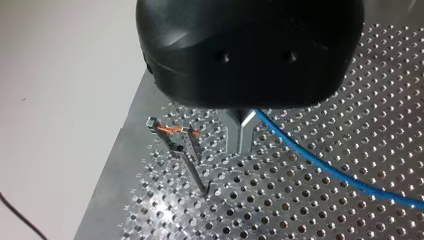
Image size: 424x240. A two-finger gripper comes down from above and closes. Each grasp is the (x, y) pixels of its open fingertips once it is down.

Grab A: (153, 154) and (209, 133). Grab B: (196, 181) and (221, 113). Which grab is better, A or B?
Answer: A

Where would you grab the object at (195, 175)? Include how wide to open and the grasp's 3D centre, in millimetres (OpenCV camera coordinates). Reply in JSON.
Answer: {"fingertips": [[177, 158], [181, 121]], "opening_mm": 35, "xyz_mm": [-30, 8, 250]}

